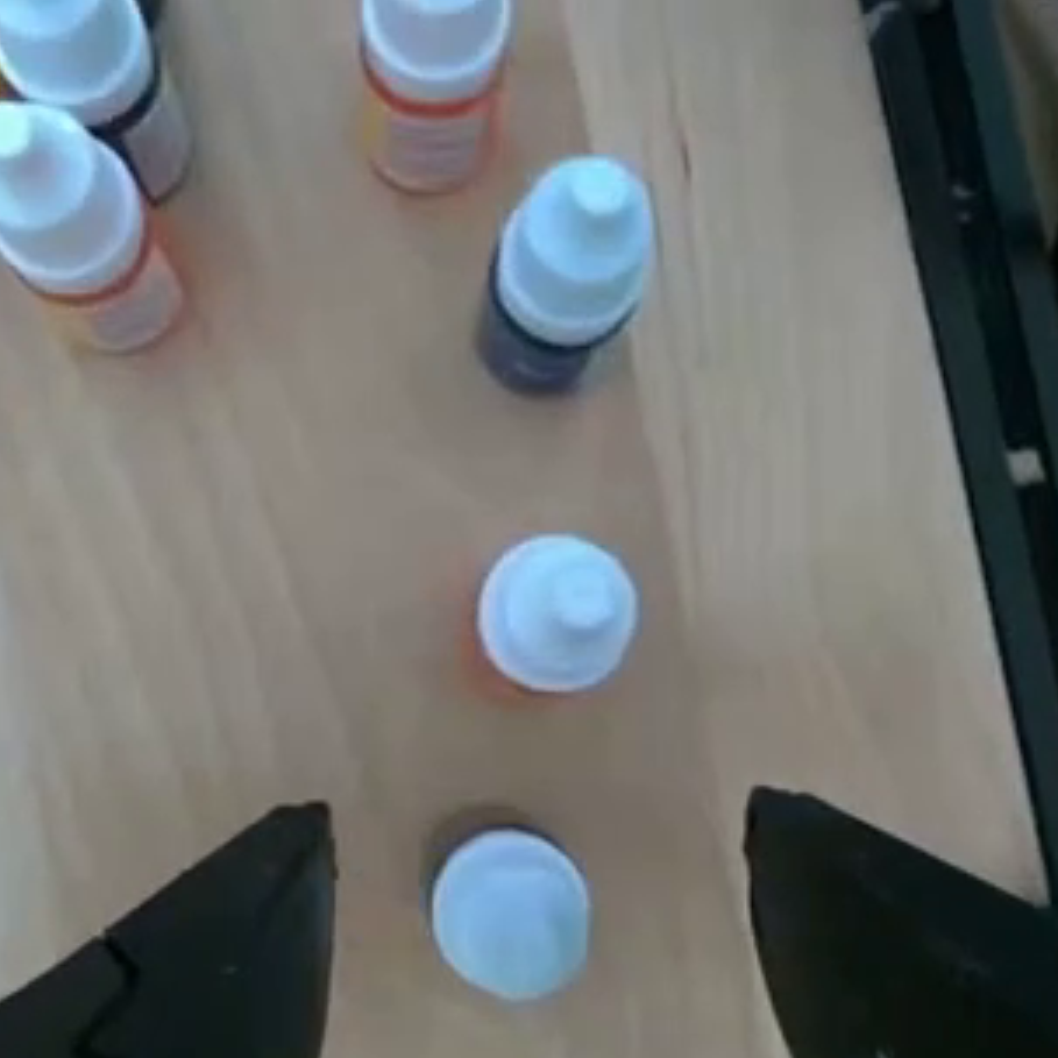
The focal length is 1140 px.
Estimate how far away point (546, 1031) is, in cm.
15.8
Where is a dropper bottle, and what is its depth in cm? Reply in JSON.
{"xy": [50, 183], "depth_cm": 12.0}
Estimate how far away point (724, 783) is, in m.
0.161
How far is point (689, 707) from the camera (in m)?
0.161
